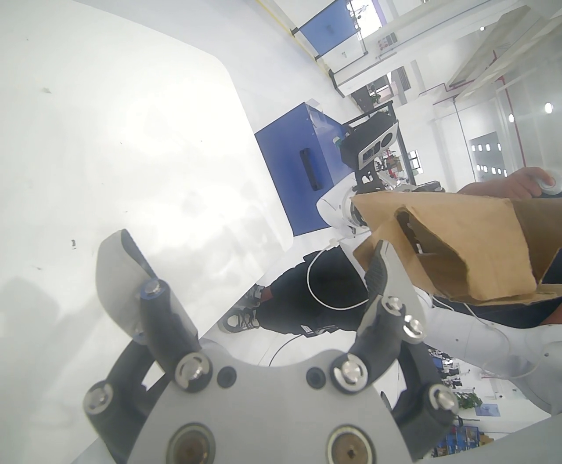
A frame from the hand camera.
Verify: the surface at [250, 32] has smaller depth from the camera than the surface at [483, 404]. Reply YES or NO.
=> YES
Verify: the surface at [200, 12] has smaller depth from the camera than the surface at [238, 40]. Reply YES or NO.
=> YES
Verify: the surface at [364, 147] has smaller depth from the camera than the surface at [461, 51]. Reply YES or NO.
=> YES
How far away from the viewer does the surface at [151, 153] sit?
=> Approximately 35 cm
